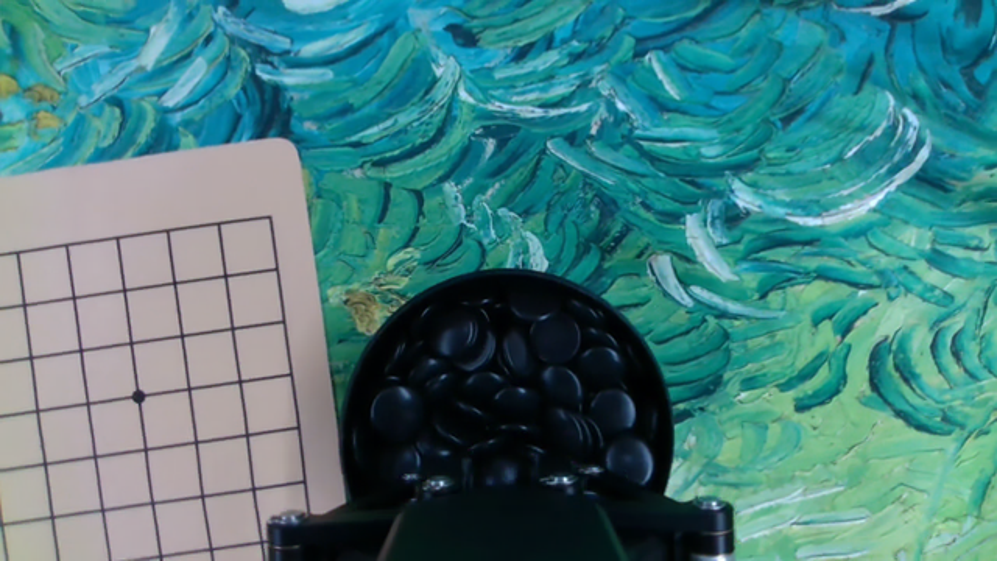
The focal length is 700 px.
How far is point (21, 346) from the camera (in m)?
0.316
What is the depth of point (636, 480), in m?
0.279
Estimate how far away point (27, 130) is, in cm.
31.7
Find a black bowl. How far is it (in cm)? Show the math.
Location: (510, 326)
Edges: (349, 386), (662, 378)
Apparent size = √((662 − 349)² + (386 − 378)²) = 313 px
Real size ≈ 12.4 cm
Distance = focal length × real size / apparent size = 700 × 12.4 / 313 = 27.7 cm
